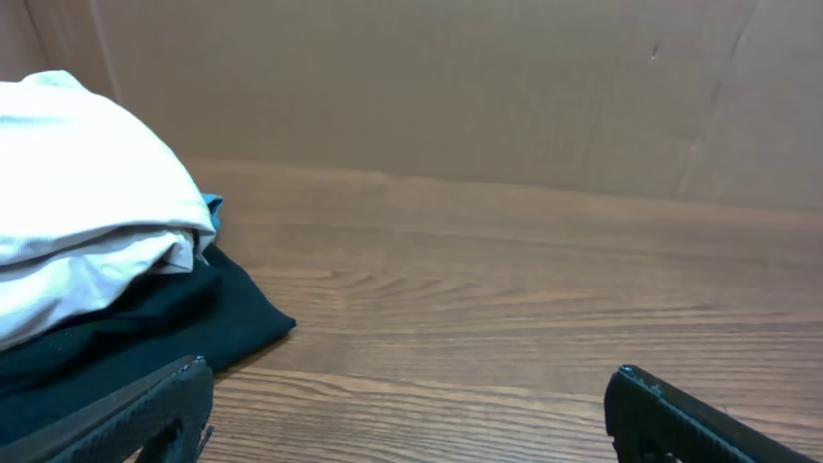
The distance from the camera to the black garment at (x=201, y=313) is 11.5 inches.
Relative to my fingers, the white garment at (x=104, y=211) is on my left.
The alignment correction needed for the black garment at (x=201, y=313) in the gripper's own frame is 5.9 inches left and 4.2 inches down.
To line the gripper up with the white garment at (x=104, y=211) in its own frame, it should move 7.1 inches left and 0.9 inches down.
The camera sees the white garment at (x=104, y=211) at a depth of 9.5 inches.
